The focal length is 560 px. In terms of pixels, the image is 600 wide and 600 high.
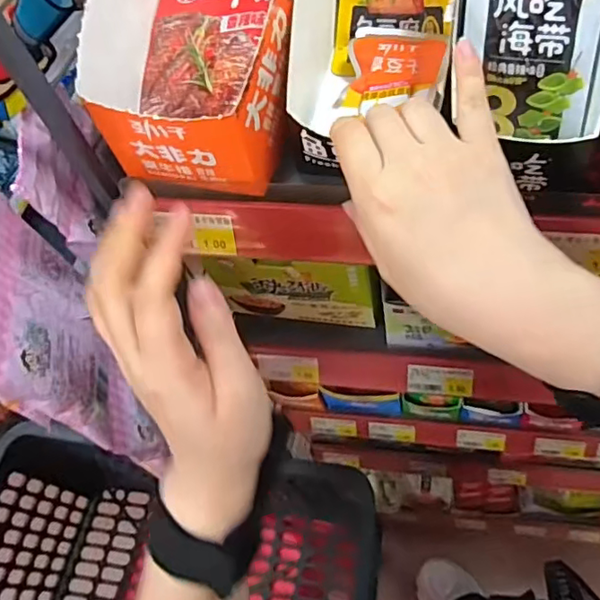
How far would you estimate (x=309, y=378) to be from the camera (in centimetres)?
58.1

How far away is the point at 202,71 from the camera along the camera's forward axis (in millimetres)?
325

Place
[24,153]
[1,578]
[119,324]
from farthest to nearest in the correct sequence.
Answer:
[1,578]
[24,153]
[119,324]

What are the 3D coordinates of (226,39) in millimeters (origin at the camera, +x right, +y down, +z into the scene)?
(-44, -159, 317)

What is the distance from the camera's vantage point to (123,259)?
0.869 feet

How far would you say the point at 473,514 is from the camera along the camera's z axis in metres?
1.229

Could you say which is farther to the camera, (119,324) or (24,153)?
(24,153)

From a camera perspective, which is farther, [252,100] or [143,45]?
[143,45]

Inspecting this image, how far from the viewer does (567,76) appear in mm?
265

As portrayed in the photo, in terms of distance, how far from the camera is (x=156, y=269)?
25.7cm

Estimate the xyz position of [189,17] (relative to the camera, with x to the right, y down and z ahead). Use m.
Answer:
(-0.069, -0.180, 0.331)

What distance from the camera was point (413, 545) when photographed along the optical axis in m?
1.293

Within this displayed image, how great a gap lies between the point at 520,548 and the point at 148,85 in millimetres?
1232

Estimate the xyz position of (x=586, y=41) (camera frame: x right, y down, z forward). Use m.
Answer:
(0.148, -0.133, 0.252)

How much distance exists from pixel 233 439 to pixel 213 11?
0.243 meters

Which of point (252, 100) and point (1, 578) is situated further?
point (1, 578)

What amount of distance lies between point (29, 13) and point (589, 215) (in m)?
0.334

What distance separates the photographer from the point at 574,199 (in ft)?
0.952

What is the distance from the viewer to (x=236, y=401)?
0.284 meters

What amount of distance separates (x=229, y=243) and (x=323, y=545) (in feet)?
2.212

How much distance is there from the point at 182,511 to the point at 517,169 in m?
0.239

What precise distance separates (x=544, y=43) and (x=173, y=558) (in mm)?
317

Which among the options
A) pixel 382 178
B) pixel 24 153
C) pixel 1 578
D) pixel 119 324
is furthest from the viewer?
pixel 1 578
